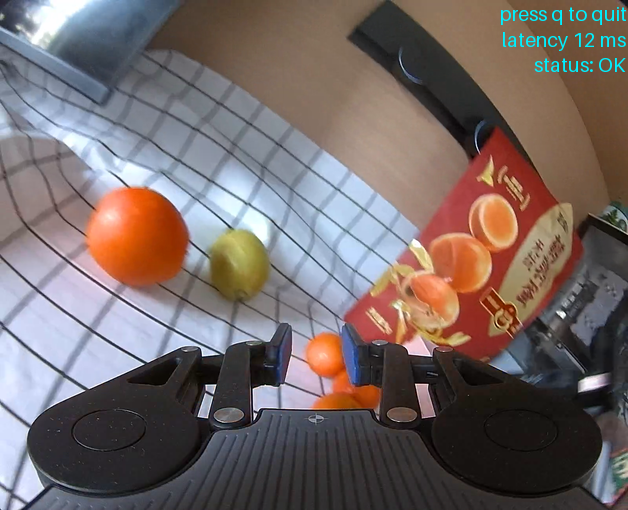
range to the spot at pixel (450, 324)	353 millimetres.
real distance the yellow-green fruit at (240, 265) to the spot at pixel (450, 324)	278 millimetres.
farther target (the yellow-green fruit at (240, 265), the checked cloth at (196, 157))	The checked cloth.
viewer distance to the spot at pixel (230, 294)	250 millimetres.
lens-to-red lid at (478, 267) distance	336 millimetres.
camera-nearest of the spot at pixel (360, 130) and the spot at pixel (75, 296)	The spot at pixel (75, 296).
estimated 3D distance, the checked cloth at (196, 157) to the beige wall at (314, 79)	173 millimetres.
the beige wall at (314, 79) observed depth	316 millimetres.
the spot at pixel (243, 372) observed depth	79 millimetres.
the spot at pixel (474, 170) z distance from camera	325 millimetres.
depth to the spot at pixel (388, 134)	356 millimetres.
